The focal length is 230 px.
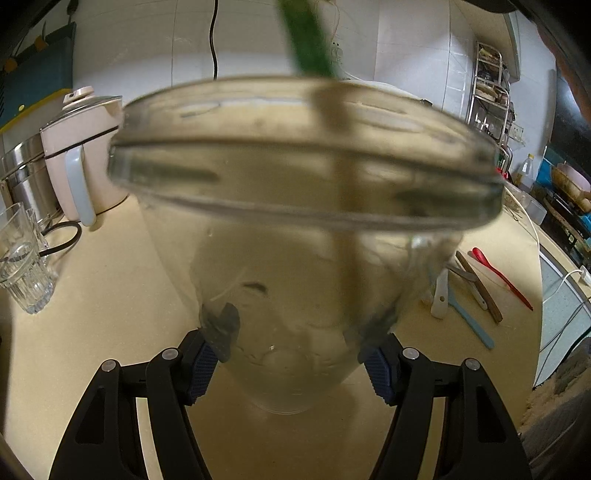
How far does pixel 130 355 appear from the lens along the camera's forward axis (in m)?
0.13

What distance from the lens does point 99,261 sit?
0.20 m

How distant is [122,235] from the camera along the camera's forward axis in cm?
24.6

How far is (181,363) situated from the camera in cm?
7.0

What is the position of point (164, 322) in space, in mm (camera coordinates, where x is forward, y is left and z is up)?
(162, 107, -63)

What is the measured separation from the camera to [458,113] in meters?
0.47

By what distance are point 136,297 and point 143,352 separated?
0.06m

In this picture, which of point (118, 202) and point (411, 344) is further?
point (118, 202)

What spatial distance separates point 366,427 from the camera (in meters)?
0.11

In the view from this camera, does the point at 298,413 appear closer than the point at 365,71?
Yes

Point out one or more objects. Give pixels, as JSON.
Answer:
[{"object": "beige counter", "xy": [92, 295]}, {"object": "clear glass jar", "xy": [303, 207]}, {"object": "pink kettle", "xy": [85, 155]}, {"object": "green-printed wrapper", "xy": [307, 41]}]

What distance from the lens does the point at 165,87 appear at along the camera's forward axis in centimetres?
33.5

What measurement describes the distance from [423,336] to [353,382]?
0.255 feet

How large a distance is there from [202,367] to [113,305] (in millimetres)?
163

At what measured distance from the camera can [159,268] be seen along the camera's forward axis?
208 mm

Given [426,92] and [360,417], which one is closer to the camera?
[360,417]

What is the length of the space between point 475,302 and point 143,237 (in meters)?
0.41

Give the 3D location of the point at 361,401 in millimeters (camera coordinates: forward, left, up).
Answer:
(124, -48, -104)
